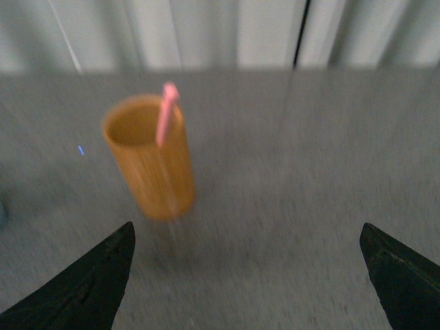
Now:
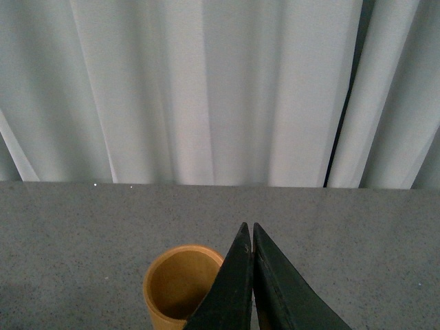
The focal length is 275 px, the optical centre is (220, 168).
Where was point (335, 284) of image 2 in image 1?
[289, 145]
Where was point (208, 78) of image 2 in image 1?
out of view
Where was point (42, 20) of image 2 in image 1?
out of view
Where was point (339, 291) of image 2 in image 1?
[292, 151]
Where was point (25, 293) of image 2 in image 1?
[5, 165]
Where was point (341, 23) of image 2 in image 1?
out of view
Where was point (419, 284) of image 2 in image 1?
[362, 143]
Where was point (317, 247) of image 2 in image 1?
[278, 117]
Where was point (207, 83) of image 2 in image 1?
out of view
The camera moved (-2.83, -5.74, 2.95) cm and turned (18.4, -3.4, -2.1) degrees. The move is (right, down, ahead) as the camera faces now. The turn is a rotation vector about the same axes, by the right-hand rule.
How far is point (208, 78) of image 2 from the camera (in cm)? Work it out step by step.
Match in image 1: out of view, so can't triangulate
Depth ≈ 44.7 cm
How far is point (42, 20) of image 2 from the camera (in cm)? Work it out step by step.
Match in image 1: out of view, so can't triangulate
Depth ≈ 43.6 cm
